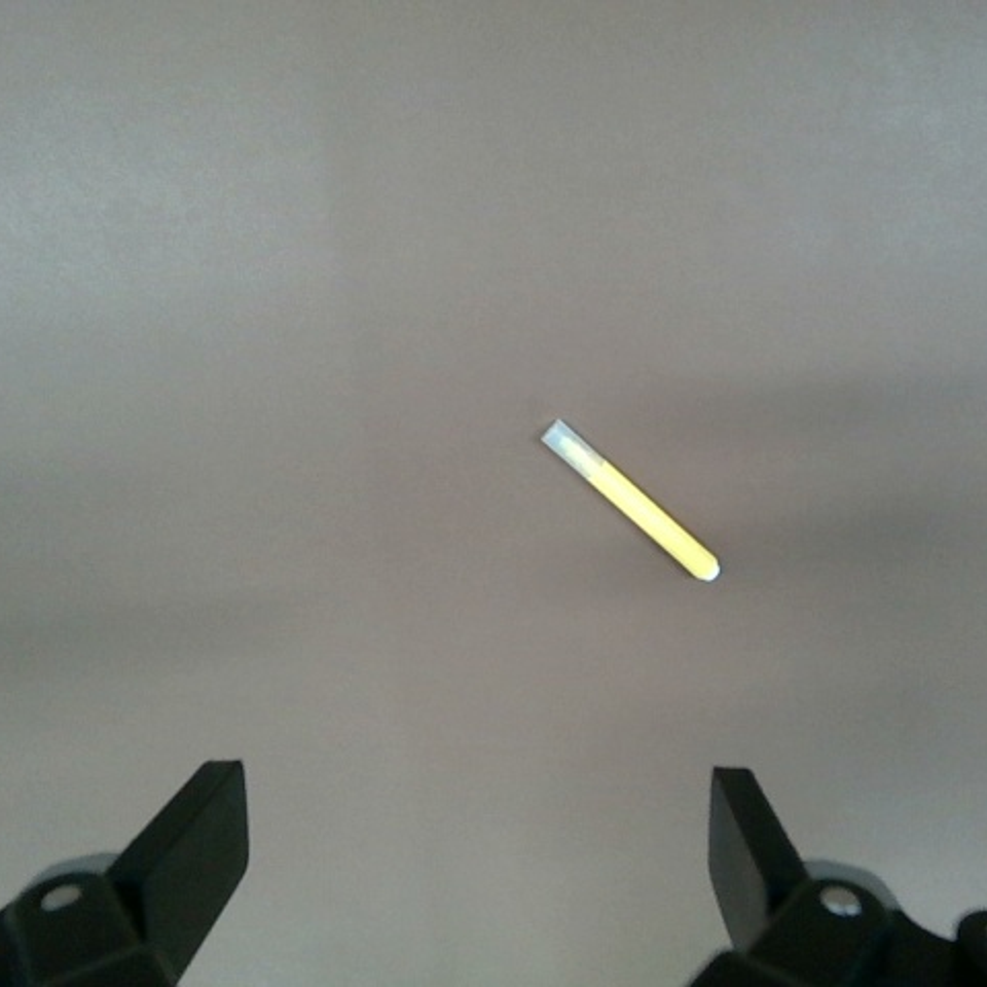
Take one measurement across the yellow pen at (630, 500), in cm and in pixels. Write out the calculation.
True size ≈ 13.5 cm
Endpoints: (549, 428), (716, 576)
Apparent size = sqrt((716 - 549)^2 + (576 - 428)^2) = 223 px
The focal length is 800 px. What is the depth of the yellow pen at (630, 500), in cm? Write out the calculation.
Depth = focal length * true size / apparent size = 800 * 13.5 / 223 = 48.4 cm
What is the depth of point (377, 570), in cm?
46.9
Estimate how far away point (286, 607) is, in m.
0.47
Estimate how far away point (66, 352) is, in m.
0.43
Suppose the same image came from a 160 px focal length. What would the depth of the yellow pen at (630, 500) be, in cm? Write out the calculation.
Depth = focal length * true size / apparent size = 160 * 13.5 / 223 = 9.7 cm
